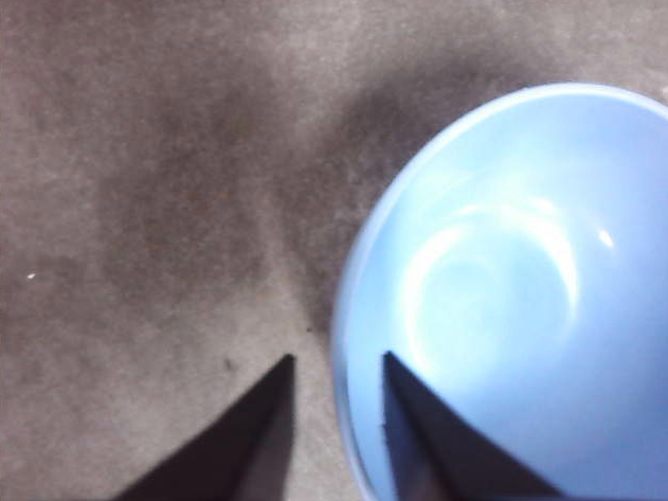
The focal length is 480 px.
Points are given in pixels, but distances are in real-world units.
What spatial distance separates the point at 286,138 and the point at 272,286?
49mm

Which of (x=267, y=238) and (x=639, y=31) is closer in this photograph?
(x=267, y=238)

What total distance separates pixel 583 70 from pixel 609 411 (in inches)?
4.98

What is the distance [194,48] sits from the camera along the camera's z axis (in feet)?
0.501

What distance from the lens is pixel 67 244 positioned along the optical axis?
0.474ft

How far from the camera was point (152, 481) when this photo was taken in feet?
0.234

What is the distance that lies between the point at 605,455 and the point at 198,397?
0.435ft

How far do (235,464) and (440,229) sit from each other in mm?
101

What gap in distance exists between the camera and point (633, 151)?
13.9cm

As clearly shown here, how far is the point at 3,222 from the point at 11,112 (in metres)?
0.032

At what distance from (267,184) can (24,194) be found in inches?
2.76

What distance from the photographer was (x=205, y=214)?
154 mm

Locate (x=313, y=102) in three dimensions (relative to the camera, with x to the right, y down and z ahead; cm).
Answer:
(-0.7, -5.0, 16.2)

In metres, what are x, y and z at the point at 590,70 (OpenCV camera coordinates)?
(0.100, -0.070, 0.187)

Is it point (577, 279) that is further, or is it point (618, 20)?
point (618, 20)

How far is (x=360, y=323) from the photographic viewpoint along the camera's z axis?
0.428ft

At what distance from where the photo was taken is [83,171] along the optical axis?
145mm

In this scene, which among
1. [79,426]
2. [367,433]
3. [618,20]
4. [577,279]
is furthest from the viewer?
[618,20]

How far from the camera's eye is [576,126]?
0.437 feet

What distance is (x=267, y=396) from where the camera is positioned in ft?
0.319

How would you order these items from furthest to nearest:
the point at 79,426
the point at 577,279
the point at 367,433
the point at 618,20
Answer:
the point at 618,20
the point at 577,279
the point at 79,426
the point at 367,433

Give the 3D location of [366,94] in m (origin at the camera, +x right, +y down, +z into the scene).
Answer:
(0.011, -0.054, 0.166)
